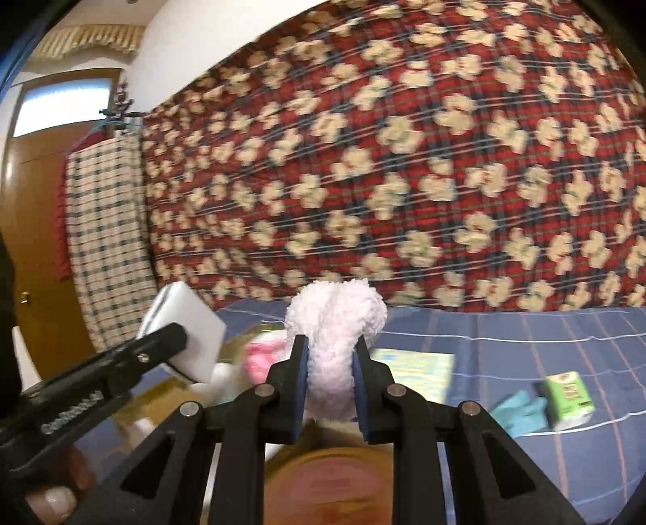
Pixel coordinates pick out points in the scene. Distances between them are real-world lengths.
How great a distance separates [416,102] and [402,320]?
0.391 meters

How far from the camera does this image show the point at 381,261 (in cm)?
46.3

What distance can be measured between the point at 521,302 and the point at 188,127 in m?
1.010

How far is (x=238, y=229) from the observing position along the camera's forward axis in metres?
0.597

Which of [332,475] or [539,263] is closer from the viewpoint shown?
[332,475]

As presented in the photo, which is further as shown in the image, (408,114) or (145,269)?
(145,269)

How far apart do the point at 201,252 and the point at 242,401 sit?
2.659 feet

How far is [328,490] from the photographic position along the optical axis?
11.7 centimetres

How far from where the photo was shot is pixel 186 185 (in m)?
0.656

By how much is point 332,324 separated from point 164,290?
12.7 cm

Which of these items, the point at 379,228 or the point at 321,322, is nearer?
the point at 321,322

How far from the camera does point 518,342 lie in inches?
11.34

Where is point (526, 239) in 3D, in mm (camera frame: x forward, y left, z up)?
(329, -354, 68)

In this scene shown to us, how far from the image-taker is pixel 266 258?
1.951 feet

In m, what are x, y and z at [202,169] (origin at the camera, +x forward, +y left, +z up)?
(0.601, 0.353, 0.312)

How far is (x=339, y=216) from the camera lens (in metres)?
0.464

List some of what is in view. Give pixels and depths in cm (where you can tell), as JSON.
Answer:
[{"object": "turquoise cloth", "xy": [521, 412]}, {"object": "fluffy pale pink cloth", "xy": [335, 327], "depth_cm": 10.9}, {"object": "green tissue pack", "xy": [569, 400]}, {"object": "pale yellow-green cloth", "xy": [420, 368], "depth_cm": 22.3}, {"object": "table", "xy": [525, 335], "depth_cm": 29.6}]

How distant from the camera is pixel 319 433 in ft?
0.609
